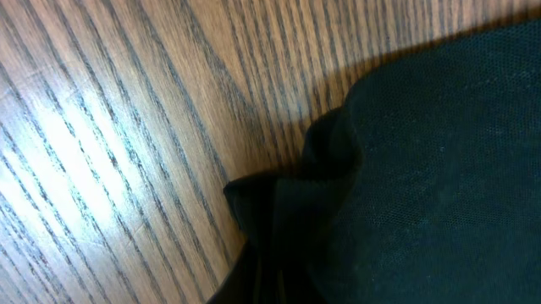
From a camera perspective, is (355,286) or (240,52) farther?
(355,286)

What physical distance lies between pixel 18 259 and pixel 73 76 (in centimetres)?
6.3

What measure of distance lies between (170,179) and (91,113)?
29 millimetres

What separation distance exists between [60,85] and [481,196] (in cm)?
13.8

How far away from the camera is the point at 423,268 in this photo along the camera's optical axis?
4.00 inches

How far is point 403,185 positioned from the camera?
8.9 centimetres

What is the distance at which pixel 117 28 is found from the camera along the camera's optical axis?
0.074 meters

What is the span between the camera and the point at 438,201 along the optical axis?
0.093m

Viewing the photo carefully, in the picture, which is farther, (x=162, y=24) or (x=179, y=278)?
(x=179, y=278)

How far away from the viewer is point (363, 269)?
98mm

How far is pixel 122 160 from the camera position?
0.083m

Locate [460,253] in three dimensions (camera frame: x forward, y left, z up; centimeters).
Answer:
(10.1, -7.1, -3.8)

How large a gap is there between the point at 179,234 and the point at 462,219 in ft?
0.326

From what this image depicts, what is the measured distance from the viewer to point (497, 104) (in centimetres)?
8.5

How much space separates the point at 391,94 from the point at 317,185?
0.035 meters

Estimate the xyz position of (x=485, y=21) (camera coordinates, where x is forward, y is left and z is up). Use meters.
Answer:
(0.084, -0.066, 0.040)

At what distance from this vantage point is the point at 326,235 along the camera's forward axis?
91mm

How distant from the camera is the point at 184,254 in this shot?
3.73 inches

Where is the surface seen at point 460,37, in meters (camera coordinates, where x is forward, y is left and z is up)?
(0.083, -0.058, 0.035)
